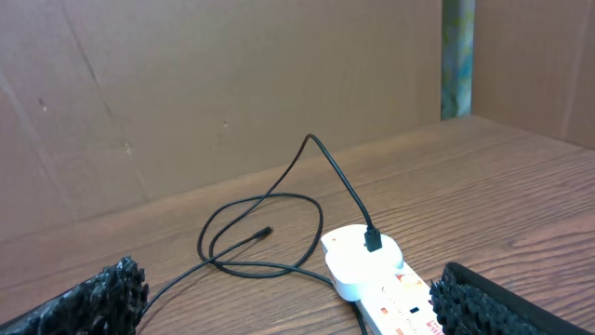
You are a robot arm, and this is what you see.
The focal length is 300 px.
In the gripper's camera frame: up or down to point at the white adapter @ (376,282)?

Down

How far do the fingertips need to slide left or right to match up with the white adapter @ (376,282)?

7.2cm to the right

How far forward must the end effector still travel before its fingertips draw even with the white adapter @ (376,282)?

About 13.0cm

